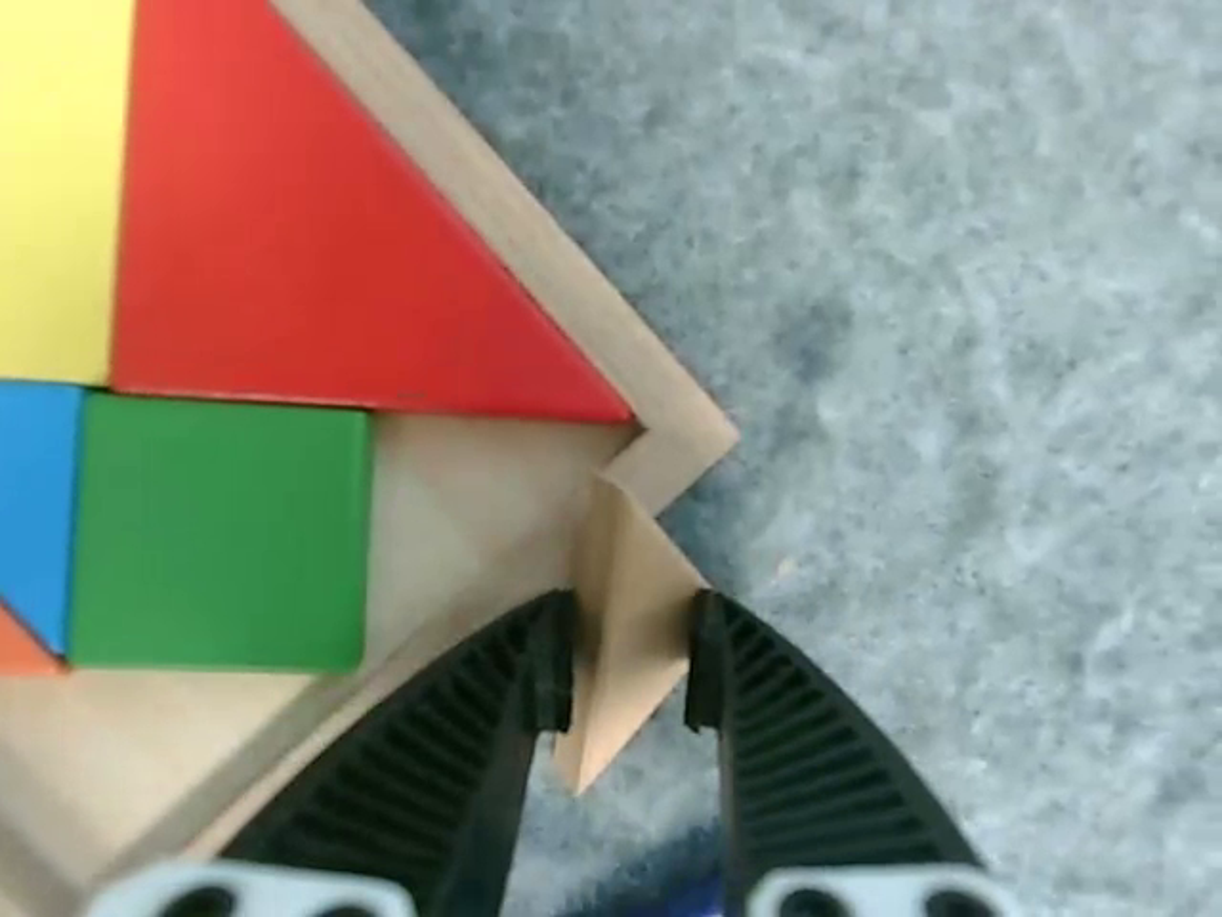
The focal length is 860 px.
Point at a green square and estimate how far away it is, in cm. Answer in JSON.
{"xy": [220, 528], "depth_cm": 11.2}
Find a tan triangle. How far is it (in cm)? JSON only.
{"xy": [623, 554], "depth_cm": 11.3}
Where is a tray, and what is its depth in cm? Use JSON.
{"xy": [499, 213], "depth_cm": 11.9}
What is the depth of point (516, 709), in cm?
10.1
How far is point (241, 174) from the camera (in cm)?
11.3
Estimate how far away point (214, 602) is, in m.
0.111
